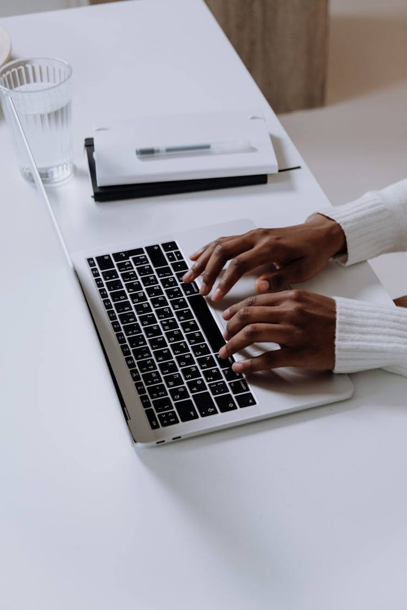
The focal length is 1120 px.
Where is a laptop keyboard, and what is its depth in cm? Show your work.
Pixel: (167, 336)
Endpoints: (122, 252), (210, 415)
Apparent span = √((210 - 122)² + (415 - 252)²) = 185 px
Real span ≈ 20.6 cm
Distance = focal length × real span / apparent span = 1120 × 20.6 / 185 = 124.7 cm
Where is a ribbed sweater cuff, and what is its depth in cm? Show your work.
Pixel: (364, 227)
Endpoints: (364, 194), (364, 259)
Apparent span = 259 - 194 = 65 px
Real span ≈ 8.0 cm
Distance = focal length × real span / apparent span = 1120 × 8.0 / 65 = 137.8 cm
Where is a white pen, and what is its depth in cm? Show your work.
Pixel: (196, 149)
Endpoints: (135, 153), (251, 146)
Apparent span = √((251 - 135)² + (153 - 146)²) = 116 px
Real span ≈ 15.2 cm
Distance = focal length × real span / apparent span = 1120 × 15.2 / 116 = 146.8 cm
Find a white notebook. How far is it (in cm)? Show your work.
Pixel: (194, 144)
Endpoints: (95, 153), (271, 142)
Apparent span = √((271 - 95)² + (153 - 142)²) = 176 px
Real span ≈ 23.1 cm
Distance = focal length × real span / apparent span = 1120 × 23.1 / 176 = 147.0 cm
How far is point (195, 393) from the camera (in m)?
1.184
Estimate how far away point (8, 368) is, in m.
1.229
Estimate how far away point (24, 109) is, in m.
1.410
